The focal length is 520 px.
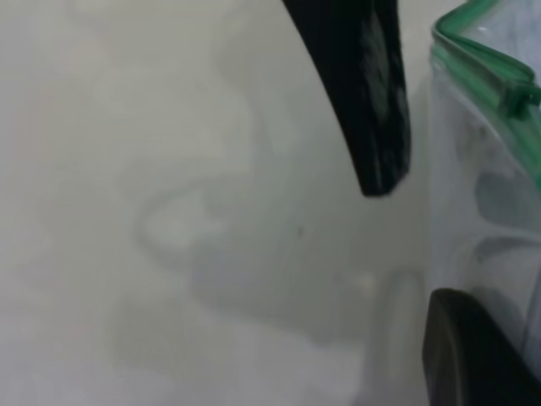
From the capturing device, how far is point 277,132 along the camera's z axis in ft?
1.00

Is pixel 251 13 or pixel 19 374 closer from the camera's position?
pixel 19 374

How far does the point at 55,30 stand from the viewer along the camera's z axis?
1.161ft

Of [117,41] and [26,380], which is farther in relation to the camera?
[117,41]

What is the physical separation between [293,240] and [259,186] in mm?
38

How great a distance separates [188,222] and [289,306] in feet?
0.24

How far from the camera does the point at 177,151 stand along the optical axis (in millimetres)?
307

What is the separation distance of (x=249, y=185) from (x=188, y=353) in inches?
3.85

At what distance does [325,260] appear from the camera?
0.28 m

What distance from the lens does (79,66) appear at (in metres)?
0.34

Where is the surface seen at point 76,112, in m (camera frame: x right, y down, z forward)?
(-0.125, -0.060, 0.326)

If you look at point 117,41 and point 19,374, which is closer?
point 19,374

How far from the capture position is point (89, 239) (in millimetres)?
293

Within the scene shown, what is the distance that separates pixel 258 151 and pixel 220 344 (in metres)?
0.11

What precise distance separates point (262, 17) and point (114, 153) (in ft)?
0.42

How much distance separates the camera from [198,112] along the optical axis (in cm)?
31.5

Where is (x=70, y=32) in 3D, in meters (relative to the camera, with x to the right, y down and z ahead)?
(-0.138, -0.119, 0.351)

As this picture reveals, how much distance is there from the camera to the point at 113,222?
296mm

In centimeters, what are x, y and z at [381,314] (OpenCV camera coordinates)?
(5.4, 5.4, 26.5)

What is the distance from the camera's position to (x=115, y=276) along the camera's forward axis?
0.28m

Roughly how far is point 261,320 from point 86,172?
0.14m
